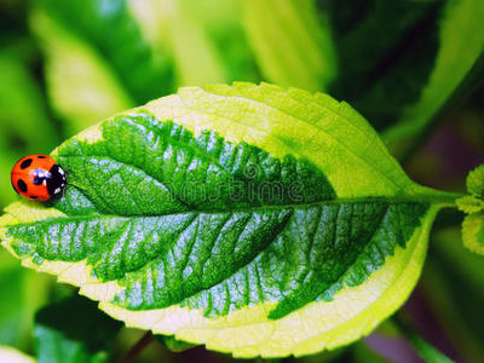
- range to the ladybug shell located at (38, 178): 0.097 m
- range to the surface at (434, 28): 0.117 m
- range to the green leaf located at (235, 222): 0.097 m
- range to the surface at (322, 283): 0.097 m
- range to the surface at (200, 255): 0.095 m
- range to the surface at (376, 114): 0.124 m
